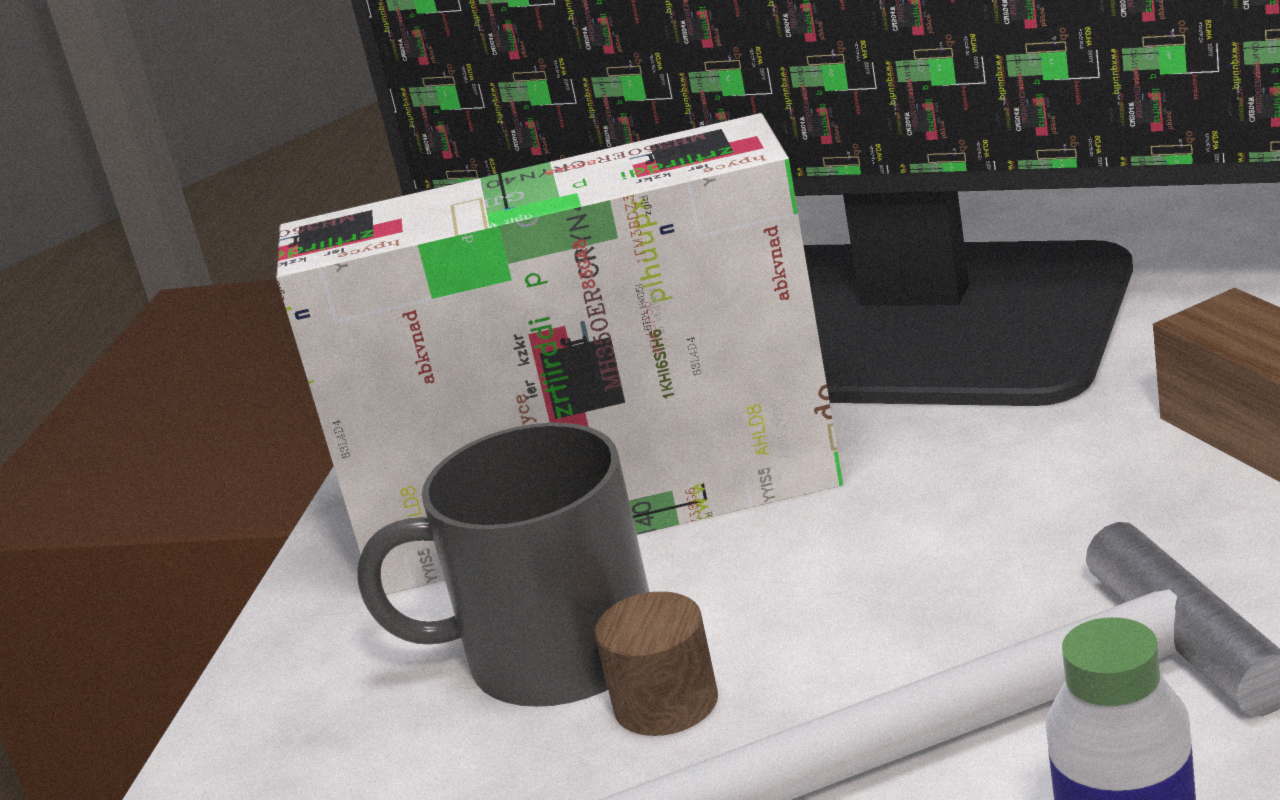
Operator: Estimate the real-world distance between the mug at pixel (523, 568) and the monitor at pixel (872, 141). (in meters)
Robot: About 0.34 m
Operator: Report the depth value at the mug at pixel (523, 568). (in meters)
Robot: About 0.81 m
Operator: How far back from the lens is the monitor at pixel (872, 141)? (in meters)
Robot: About 1.03 m
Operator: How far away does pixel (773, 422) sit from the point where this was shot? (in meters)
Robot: About 0.93 m
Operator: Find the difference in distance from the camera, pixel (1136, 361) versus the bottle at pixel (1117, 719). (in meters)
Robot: About 0.37 m
